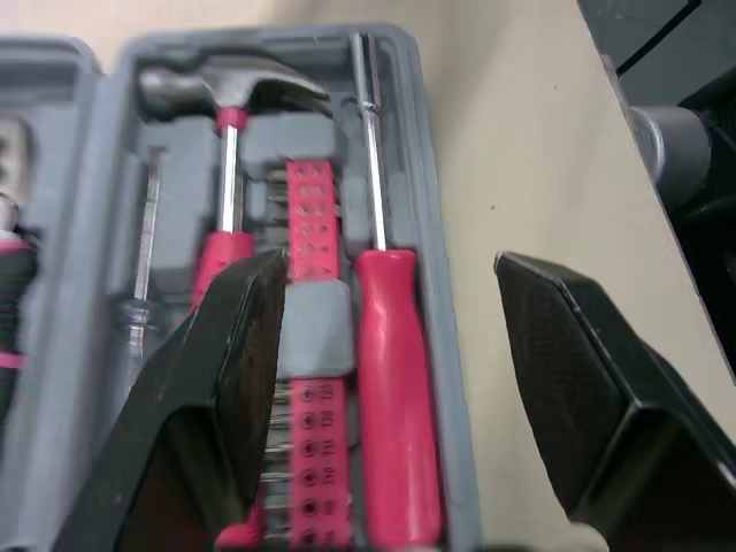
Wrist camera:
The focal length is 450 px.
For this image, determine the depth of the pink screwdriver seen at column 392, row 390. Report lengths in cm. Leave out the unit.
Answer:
12.2
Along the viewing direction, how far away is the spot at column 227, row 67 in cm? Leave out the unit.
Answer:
16.9
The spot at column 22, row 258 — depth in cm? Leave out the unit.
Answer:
14.2
